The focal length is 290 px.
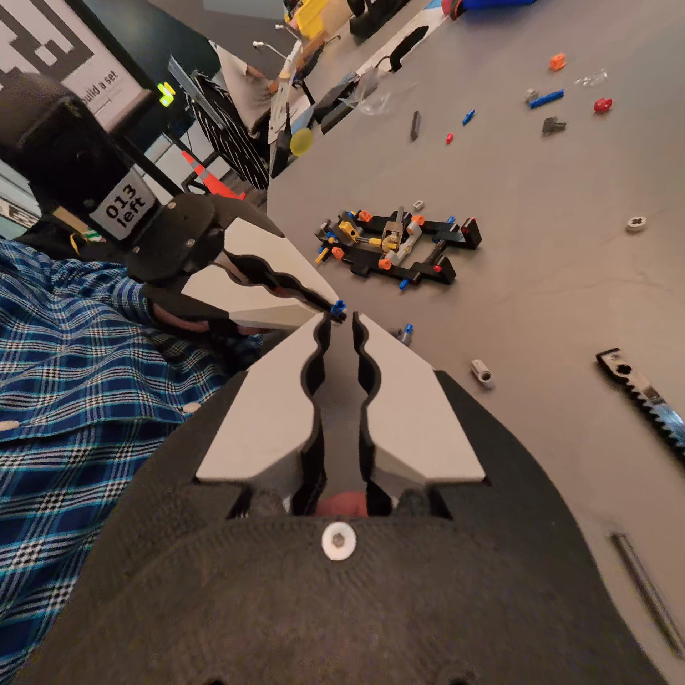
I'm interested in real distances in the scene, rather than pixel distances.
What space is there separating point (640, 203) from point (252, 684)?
253 mm

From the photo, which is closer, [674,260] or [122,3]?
[674,260]

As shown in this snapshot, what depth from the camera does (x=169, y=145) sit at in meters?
3.796

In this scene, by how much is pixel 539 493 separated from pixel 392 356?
54 mm

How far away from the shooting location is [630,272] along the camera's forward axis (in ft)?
0.488

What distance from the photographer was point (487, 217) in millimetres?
222

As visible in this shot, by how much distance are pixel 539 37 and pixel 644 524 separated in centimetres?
45.8

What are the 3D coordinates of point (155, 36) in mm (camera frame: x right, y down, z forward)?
(-1605, -2629, 2470)

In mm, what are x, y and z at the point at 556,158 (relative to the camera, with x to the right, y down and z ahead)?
(159, -137, 214)

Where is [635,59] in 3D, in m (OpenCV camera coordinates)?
(0.224, -0.217, 0.220)

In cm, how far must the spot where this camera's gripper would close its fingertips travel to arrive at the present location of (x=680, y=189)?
19.5

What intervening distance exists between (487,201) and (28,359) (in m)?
0.333

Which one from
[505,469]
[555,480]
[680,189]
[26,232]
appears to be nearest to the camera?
[505,469]

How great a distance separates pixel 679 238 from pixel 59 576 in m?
0.321

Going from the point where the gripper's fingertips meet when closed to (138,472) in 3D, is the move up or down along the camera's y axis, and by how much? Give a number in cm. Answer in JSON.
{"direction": "down", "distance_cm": 4.4}

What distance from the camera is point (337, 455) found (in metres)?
0.190

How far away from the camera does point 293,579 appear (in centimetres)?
4.5

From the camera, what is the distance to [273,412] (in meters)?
0.079

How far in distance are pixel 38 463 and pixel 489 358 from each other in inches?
8.66

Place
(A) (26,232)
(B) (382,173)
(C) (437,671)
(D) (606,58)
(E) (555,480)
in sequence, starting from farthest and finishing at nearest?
(A) (26,232) > (B) (382,173) > (D) (606,58) > (E) (555,480) > (C) (437,671)

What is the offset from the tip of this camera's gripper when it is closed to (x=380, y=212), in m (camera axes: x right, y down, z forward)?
(0.041, -0.126, 0.159)

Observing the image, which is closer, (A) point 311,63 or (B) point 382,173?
(B) point 382,173

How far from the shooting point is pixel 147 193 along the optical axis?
7.56 inches

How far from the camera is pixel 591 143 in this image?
0.667ft

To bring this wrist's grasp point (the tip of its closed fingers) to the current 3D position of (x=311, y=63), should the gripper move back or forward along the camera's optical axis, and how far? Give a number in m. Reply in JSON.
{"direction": "forward", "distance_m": 1.027}

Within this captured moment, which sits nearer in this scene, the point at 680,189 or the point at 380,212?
the point at 680,189

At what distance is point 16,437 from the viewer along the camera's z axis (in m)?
0.121
